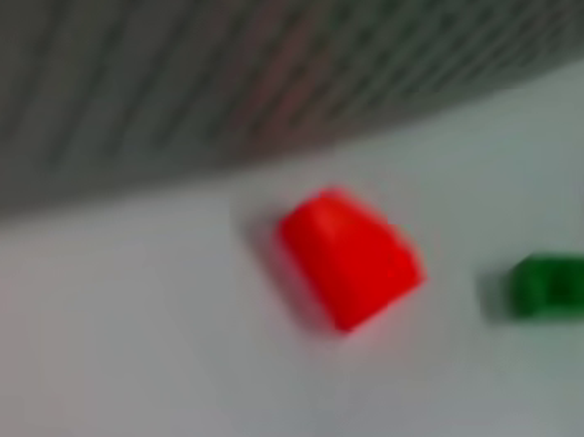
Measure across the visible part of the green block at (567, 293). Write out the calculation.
Physical size ~ 1.8 cm
Edge pixels: (567, 256), (567, 319)
Size in pixels = 319 - 256 = 63 px
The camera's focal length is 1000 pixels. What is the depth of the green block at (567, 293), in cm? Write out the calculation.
Depth = focal length * physical size / size in pixels = 1000 * 1.8 / 63 = 28.6 cm
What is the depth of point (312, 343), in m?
0.244
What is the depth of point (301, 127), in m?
0.220
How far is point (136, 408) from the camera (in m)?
0.218
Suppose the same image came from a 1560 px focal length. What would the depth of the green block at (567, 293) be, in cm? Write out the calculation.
Depth = focal length * physical size / size in pixels = 1560 * 1.8 / 63 = 44.6 cm
